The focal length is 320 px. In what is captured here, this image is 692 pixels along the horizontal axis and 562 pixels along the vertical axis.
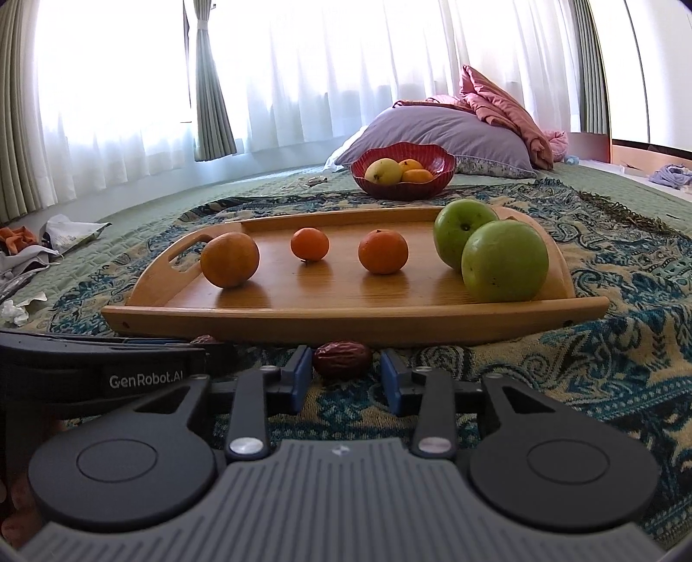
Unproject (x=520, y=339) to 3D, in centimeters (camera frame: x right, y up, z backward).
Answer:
(9.8, -3.5, -15.5)

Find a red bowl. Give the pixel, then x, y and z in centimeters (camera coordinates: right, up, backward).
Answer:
(403, 170), at (12.6, 21.5, -63.0)

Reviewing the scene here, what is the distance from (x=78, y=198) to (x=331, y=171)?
104.2 centimetres

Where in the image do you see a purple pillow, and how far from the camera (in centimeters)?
[441, 130], 93.1 centimeters

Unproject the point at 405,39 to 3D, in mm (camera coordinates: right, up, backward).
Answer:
(332, 1250, -1355)

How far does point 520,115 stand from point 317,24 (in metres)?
1.229

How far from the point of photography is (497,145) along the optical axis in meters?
0.839

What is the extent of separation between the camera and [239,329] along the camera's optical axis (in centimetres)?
19.3

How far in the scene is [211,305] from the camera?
248mm

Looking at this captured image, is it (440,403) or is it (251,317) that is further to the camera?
(251,317)

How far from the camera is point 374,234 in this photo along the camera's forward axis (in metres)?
0.257

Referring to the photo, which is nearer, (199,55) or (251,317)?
(251,317)

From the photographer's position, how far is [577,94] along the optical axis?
3.975ft

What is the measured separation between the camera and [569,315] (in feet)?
0.509

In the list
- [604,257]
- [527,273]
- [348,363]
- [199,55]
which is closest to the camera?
[348,363]

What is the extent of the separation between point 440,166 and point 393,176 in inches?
4.66

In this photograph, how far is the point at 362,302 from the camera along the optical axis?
0.740 ft

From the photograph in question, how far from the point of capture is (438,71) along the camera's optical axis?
1.394m

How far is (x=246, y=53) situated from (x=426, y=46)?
3.339 ft

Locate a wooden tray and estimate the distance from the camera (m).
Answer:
(355,318), 0.175 m
